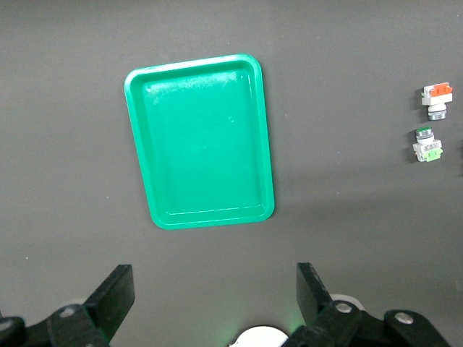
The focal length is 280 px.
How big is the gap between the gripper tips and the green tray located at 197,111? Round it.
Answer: 45 cm
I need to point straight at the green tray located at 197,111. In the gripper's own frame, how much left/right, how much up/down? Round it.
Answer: 6 cm left / 16 cm up
